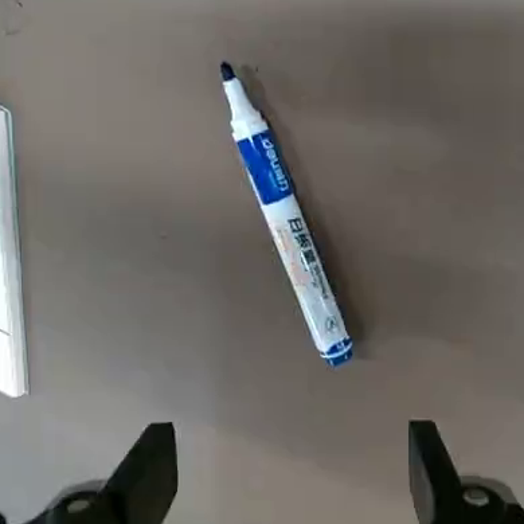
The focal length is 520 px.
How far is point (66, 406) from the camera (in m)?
0.359
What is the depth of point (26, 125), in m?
0.268
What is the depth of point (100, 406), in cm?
34.2
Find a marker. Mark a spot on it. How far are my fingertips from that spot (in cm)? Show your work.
Where the fingertips would meet: pixel (295, 434), depth ≈ 15.6 cm
Marker: pixel (288, 230), depth ≈ 21.3 cm
Forward = object depth - fingertip depth = 21.3 - 15.6 = 5.7 cm
Right of the fingertips ≈ -0.6 cm
Down from the fingertips ≈ -6.4 cm
Straight-line distance = √(forward² + right² + down²) = √(5.7² + (-0.6)² + (-6.4)²) = 8.6 cm
